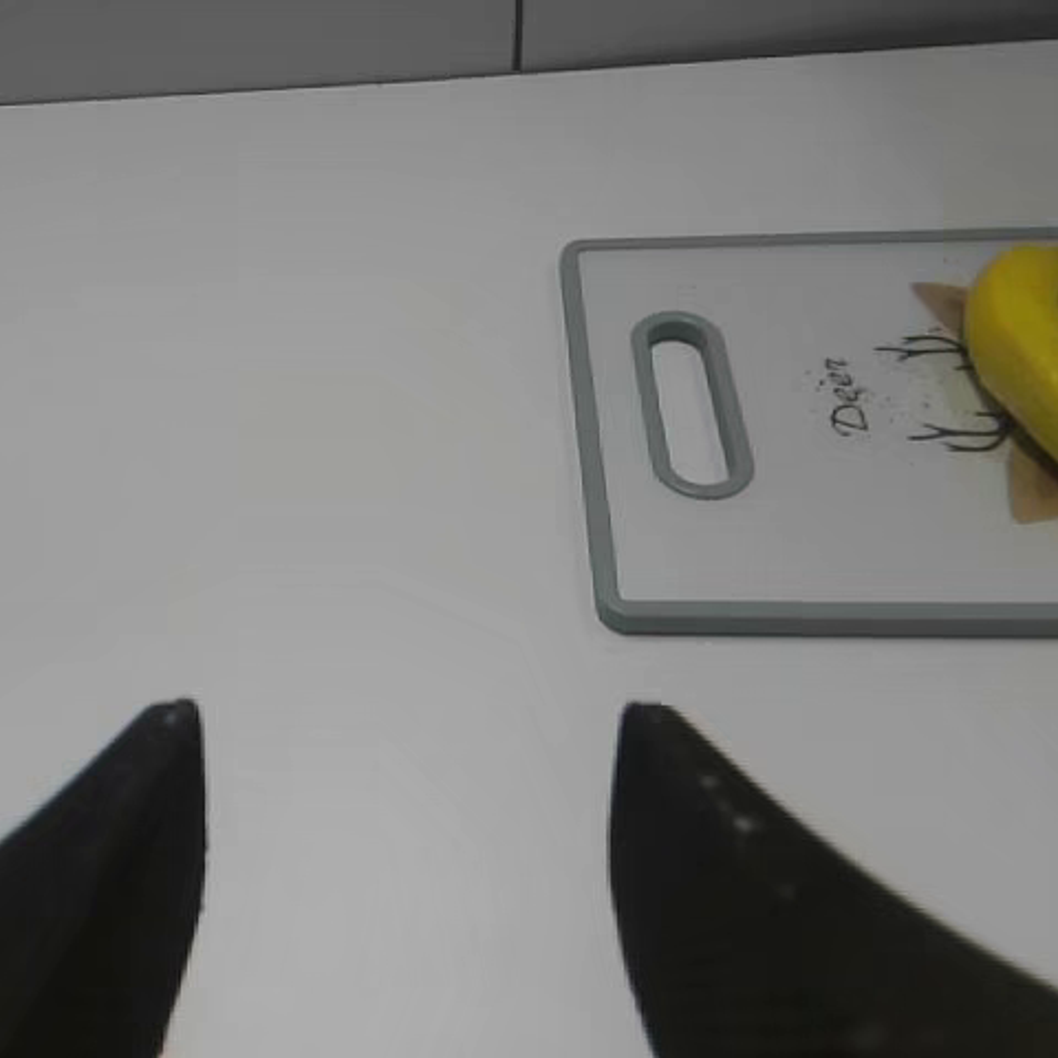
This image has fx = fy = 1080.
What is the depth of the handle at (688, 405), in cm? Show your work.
Actual span ≈ 4.0 cm
Opposite edges: (644, 417), (734, 394)
Span in pixels = √((734 - 644)² + (417 - 394)²) = 93 px
Depth = focal length × actual span / span in pixels = 1080 × 4.0 / 93 = 46.5 cm
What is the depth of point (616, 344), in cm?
49.2
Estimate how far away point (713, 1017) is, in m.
0.088
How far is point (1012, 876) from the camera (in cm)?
33.5
